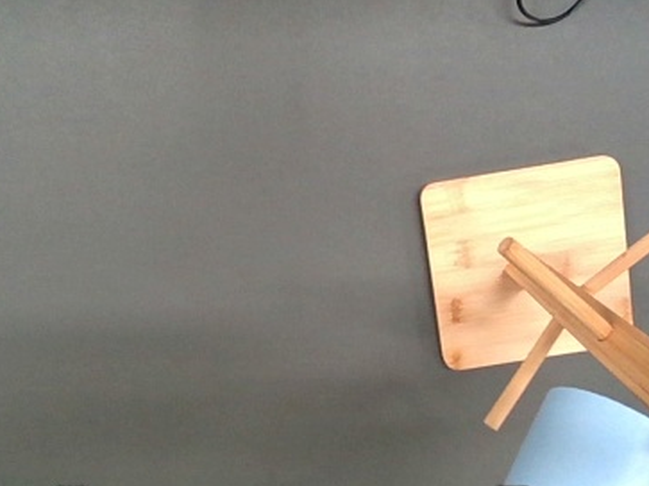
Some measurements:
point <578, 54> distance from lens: 55.4 centimetres.
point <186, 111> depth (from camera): 56.7 centimetres.
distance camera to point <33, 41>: 56.1 centimetres.
